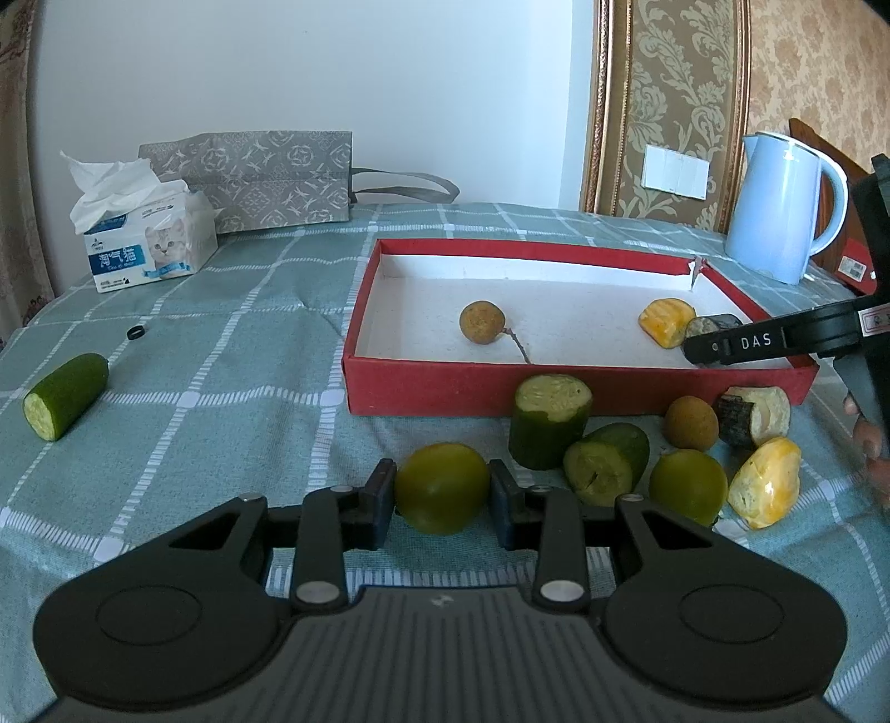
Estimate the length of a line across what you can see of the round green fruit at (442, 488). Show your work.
Actual size: about 3.2 cm
Opposite edges: (442, 442), (442, 535)
Size in pixels = 535 - 442 = 93 px
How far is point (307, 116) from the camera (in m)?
0.641
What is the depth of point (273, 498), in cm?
15.7
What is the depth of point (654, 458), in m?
0.183
